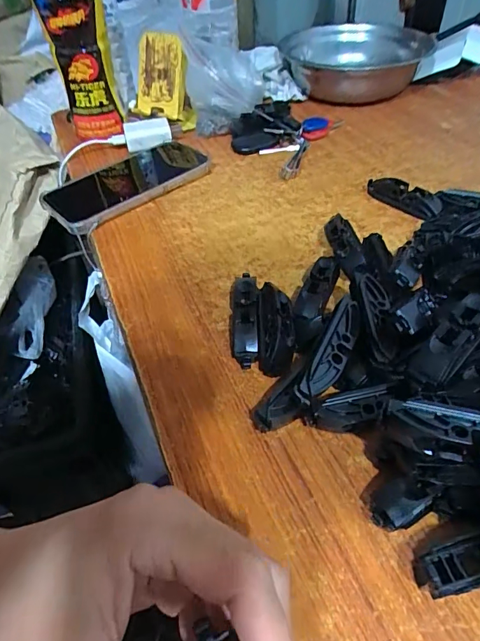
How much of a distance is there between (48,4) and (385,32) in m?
0.428

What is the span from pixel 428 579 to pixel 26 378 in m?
0.686

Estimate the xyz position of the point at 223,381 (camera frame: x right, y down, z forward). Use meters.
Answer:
(-0.011, 0.039, 0.273)

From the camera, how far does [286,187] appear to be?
0.436 m

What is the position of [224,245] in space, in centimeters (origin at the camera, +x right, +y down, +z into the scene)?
(-1.4, -6.5, 37.3)

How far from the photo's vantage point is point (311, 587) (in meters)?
0.192

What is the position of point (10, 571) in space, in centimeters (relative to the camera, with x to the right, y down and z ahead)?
(-7.1, 7.8, 13.3)

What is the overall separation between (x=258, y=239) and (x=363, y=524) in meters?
0.243

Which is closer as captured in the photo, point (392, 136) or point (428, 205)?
point (428, 205)

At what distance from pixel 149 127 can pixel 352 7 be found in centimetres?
107.6

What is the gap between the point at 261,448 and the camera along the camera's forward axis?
0.792ft

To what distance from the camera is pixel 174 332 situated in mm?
306

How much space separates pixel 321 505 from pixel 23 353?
2.131 feet

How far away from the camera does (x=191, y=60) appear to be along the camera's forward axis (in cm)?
51.7

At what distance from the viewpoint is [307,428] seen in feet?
0.811

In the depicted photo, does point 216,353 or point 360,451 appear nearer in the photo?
point 360,451

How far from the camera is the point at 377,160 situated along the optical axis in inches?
18.12

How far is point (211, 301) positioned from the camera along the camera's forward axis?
0.325 meters

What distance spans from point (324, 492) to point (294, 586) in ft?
0.153

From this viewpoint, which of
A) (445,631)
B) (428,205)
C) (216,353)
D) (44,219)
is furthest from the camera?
(44,219)

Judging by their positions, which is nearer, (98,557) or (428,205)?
(98,557)

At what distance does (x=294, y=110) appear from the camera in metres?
0.554

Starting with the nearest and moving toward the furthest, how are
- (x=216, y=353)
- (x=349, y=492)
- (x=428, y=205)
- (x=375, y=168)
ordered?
(x=349, y=492), (x=216, y=353), (x=428, y=205), (x=375, y=168)
